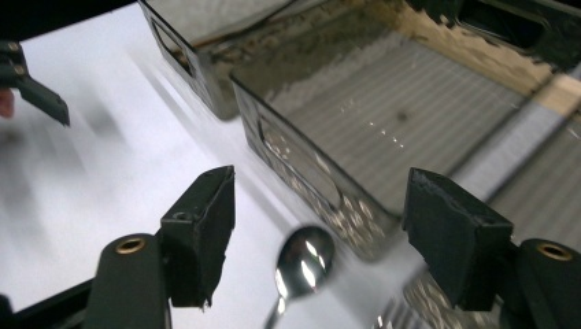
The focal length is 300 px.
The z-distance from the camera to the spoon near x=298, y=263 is 190 mm.
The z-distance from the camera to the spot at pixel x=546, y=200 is 223 mm.
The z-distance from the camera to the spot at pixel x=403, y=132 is 271 mm.
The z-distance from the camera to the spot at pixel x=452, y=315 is 149 mm.
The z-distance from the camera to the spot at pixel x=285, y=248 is 196 mm.
